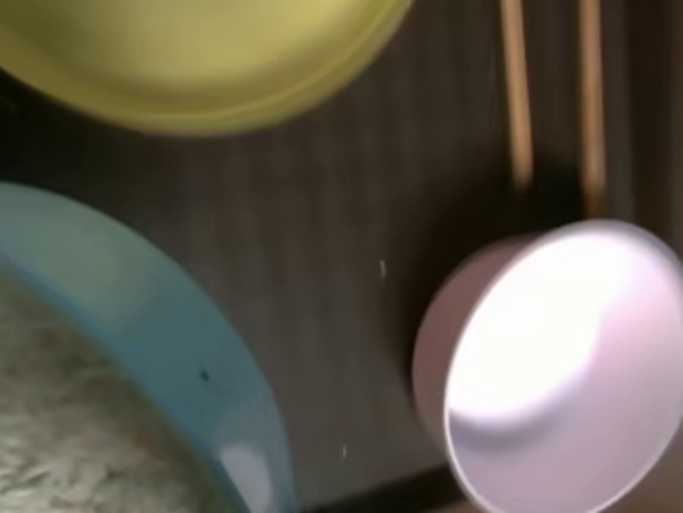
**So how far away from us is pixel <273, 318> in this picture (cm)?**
26.0 centimetres.

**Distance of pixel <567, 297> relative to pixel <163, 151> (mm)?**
180 millimetres.

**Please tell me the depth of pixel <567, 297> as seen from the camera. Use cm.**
29.9 centimetres.

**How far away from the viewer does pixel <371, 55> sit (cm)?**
26.1 centimetres.

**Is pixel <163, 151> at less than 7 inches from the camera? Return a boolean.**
False

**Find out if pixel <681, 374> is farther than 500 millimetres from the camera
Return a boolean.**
False

